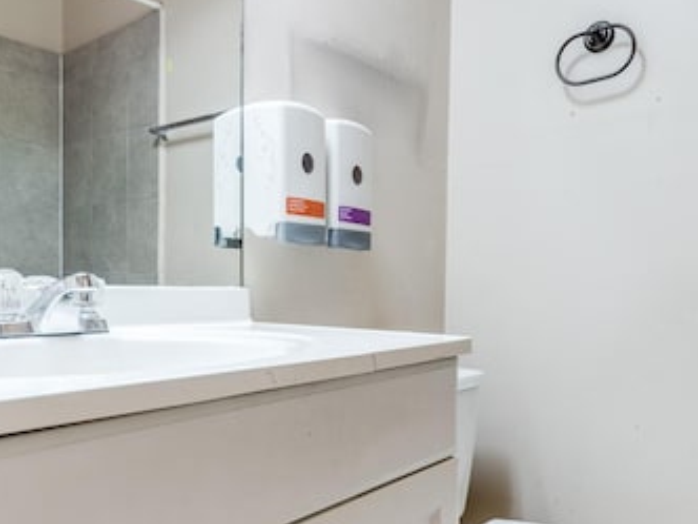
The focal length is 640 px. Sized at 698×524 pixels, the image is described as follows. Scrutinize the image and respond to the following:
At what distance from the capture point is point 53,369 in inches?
32.0

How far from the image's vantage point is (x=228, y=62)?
51.7 inches

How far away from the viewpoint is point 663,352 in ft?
4.39

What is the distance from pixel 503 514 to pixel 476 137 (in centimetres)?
96

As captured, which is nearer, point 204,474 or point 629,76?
point 204,474

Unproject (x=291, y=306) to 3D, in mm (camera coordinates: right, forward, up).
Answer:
(-122, 1355, -98)

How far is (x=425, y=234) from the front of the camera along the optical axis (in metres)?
1.67

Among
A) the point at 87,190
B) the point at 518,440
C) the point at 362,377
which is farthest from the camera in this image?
the point at 518,440

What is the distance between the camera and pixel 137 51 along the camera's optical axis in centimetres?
118

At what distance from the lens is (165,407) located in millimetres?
481

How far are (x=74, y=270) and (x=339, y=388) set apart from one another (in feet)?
1.96

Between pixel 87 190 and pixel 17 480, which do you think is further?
pixel 87 190

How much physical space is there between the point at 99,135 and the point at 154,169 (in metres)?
0.11

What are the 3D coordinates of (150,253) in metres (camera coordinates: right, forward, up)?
(-0.35, 1.15, 0.01)

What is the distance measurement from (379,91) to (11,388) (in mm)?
1263

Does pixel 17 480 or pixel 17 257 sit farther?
pixel 17 257

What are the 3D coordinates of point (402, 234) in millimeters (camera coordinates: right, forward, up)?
(135, 1602, 62)

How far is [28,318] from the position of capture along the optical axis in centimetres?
86

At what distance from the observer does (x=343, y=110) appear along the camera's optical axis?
147 centimetres

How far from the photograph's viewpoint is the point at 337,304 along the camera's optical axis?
4.74ft

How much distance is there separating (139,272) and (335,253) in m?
0.47

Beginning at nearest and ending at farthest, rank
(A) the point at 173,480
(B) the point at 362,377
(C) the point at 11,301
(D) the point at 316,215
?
(A) the point at 173,480 → (B) the point at 362,377 → (C) the point at 11,301 → (D) the point at 316,215

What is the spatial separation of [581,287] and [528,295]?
129 millimetres
